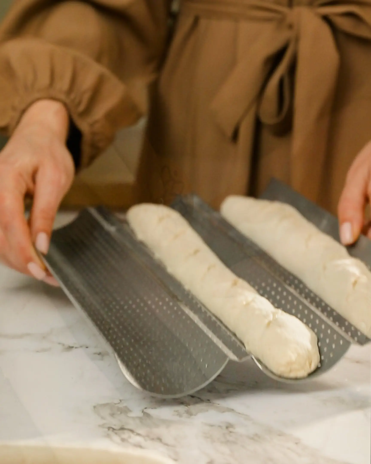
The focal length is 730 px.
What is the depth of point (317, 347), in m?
0.604
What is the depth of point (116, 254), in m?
0.742
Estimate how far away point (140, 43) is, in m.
0.916
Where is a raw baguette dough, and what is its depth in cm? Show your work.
Location: (227, 293)
Edges: (133, 206), (311, 370)
Span in the image = √((311 − 133)² + (370 − 206)²) = 242 px
Physical span ≈ 22.0 cm
Depth = focal length × physical span / span in the image = 730 × 22.0 / 242 = 66.4 cm
